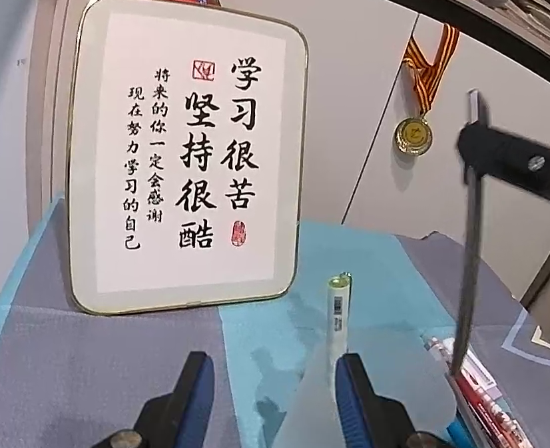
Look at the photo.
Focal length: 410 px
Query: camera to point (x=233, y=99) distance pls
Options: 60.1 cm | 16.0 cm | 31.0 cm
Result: 31.0 cm
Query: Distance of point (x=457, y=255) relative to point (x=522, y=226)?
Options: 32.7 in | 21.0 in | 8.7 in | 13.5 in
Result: 13.5 in
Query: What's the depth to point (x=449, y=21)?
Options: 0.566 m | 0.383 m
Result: 0.566 m
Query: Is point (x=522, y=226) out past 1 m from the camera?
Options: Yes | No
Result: No
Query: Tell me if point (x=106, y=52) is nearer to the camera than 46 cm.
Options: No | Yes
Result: Yes
